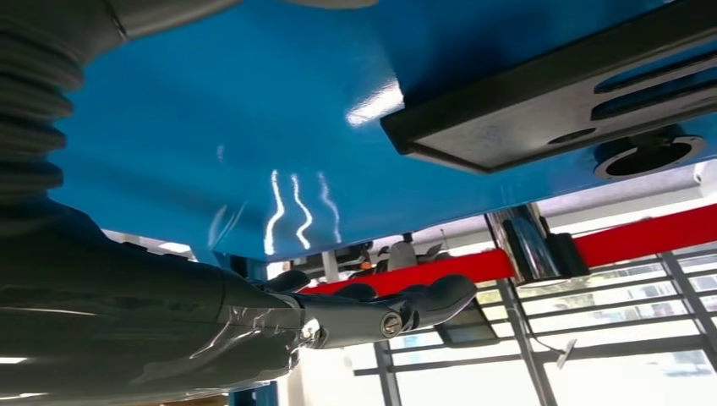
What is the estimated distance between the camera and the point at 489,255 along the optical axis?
63.6 centimetres

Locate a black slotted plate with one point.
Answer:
(540, 101)

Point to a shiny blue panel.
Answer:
(254, 127)
